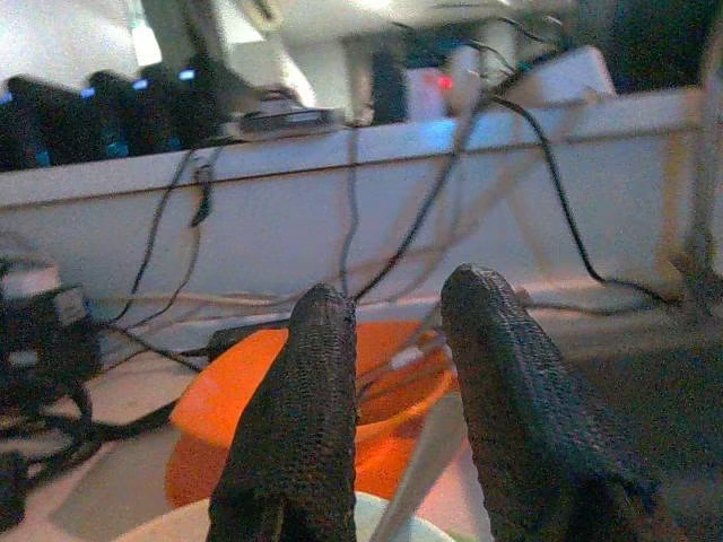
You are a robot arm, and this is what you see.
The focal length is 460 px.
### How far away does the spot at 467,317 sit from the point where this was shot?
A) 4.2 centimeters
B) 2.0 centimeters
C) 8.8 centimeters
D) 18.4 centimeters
C

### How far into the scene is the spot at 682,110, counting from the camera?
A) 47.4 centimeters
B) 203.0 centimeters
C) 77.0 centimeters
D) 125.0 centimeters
A

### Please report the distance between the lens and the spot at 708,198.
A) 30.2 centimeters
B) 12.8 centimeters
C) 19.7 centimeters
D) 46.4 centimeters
D

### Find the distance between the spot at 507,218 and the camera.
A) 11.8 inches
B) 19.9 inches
B

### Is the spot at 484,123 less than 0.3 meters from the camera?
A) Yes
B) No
B

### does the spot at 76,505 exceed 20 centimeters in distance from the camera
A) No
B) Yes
B

